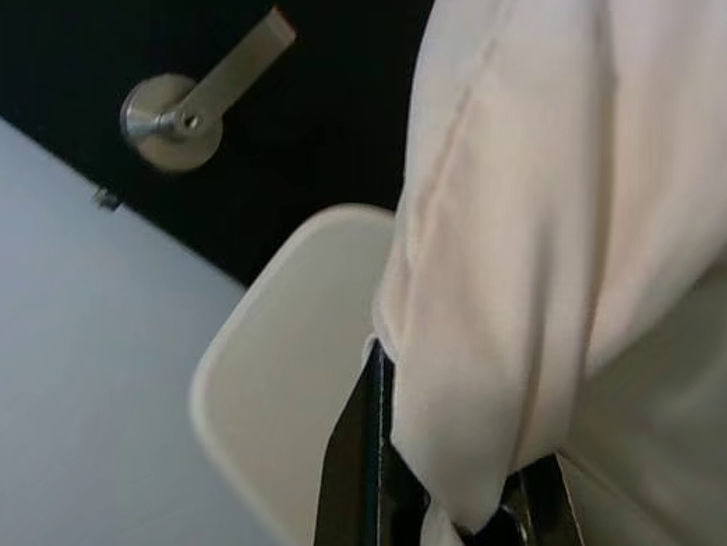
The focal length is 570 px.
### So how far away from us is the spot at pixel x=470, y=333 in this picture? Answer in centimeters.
The camera is 6.6 centimetres from the spot at pixel x=470, y=333.

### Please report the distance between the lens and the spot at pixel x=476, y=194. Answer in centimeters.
Depth: 6.9 centimetres.

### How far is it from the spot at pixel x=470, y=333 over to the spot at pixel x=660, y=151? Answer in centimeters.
I'd say 3.4 centimetres.

